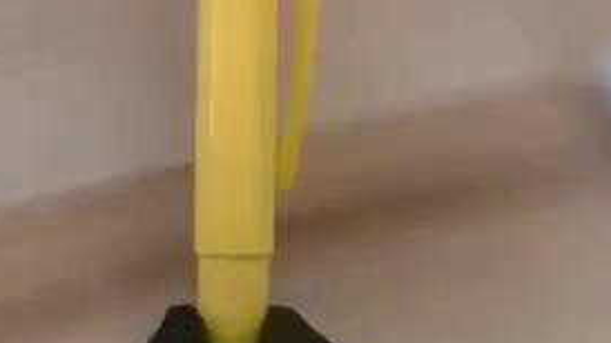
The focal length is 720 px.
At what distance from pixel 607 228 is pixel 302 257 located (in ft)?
0.173

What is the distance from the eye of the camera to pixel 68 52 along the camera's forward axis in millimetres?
120

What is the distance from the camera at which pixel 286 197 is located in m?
0.127

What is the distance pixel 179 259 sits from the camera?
0.126 meters

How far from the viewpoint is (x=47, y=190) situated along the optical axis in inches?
4.80

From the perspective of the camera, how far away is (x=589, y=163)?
0.134m

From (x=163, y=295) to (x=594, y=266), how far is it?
7.6cm

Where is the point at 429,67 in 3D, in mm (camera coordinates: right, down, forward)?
(20, -17, 128)

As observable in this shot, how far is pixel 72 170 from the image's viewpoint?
122mm

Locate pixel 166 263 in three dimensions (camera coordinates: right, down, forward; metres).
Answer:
(-0.025, 0.016, 0.126)

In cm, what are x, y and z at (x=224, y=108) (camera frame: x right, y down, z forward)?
(-1.2, -0.9, 10.2)

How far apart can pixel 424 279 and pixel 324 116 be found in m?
0.034

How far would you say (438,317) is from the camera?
13.4cm

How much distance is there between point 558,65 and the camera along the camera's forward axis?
0.429ft

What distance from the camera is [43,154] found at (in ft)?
0.397

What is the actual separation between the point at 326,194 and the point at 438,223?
0.066 ft

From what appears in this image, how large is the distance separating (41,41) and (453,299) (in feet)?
0.279
